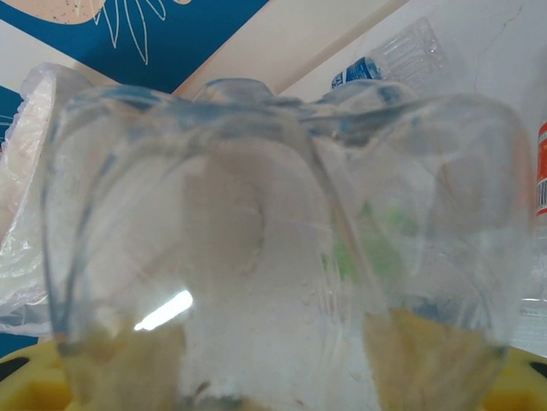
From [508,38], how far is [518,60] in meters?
0.03

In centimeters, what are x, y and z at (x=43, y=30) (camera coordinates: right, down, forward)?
(-30.2, -23.1, 43.9)

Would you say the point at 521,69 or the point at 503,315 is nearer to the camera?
the point at 503,315

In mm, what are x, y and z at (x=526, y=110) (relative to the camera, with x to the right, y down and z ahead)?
(239, -88, 311)

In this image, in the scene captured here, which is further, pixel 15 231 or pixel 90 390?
pixel 15 231

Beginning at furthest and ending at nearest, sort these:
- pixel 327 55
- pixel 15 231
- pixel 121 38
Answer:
pixel 327 55 > pixel 121 38 > pixel 15 231

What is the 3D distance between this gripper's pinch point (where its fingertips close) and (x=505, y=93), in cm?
35.7

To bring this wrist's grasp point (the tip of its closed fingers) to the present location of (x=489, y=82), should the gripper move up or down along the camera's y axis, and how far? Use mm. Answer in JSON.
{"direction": "up", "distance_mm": 159}

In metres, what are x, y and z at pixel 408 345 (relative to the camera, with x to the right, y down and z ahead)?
(0.029, 0.030, 0.071)

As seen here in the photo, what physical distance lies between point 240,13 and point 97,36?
0.652ft

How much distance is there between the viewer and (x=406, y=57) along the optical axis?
41.6cm

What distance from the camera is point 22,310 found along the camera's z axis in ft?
1.06

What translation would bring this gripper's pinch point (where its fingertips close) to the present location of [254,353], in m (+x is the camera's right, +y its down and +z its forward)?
(-0.006, 0.009, 0.002)

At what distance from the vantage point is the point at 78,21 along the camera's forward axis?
0.43 metres

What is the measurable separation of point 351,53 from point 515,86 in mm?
223

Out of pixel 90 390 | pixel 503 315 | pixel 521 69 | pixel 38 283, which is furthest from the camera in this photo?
pixel 521 69

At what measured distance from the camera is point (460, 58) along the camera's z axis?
369 mm

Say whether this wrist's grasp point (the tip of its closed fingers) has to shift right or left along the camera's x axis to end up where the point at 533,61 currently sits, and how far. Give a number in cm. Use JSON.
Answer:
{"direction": "right", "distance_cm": 25.0}

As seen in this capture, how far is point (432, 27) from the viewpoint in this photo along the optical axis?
402 millimetres

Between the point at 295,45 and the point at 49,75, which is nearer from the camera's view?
the point at 49,75

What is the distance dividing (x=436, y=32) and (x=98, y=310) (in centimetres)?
45.4

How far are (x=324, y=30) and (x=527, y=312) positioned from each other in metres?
0.42

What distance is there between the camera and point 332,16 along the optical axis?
0.46 m

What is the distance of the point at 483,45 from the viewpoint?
0.36 m

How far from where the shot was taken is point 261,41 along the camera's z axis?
0.48m

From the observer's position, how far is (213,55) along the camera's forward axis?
0.50 m

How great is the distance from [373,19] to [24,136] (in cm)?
50.7
